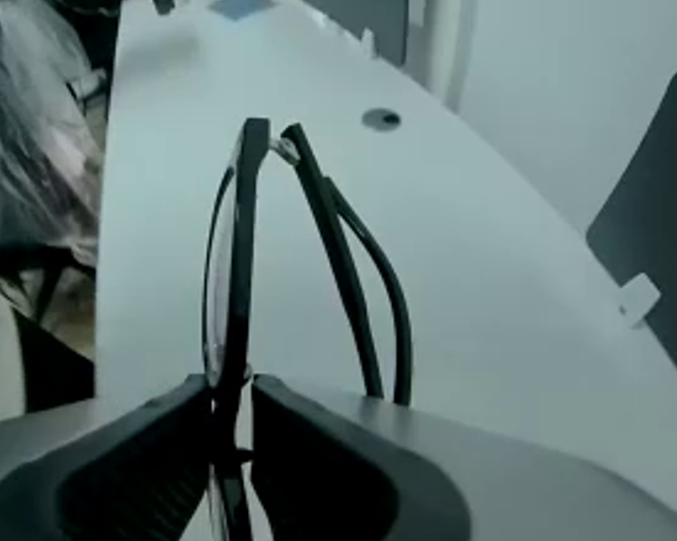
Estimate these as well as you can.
Prompt: Is the spot at pixel (185,65) nearer than 13 in to the camera or not?
Response: no

Prompt: What's the camera depth reading for the spot at pixel (336,75)? Tell me briefly.
Response: Depth: 27.2 in.

Prompt: Tell me if the spot at pixel (503,281) is beyond 8 in from the camera.
Response: yes

Prompt: Is it the spot at pixel (23,84) or the spot at pixel (348,345) that's farther from the camera? Answer in a sentence.
Response: The spot at pixel (23,84) sits farther back.

Prompt: How far into the scene is the spot at pixel (144,13), counting from the camera? Answer in a sentence.
Response: The camera is 39.4 in from the spot at pixel (144,13).

Prompt: Give the depth of the spot at pixel (18,156) relative to the camera. Tell me briefly.
Response: 22.4 in or so.

Prompt: how far away is the spot at pixel (336,75) from the spot at pixel (185,65)
Tell me briefly.
Response: Estimated: 14.4 in.

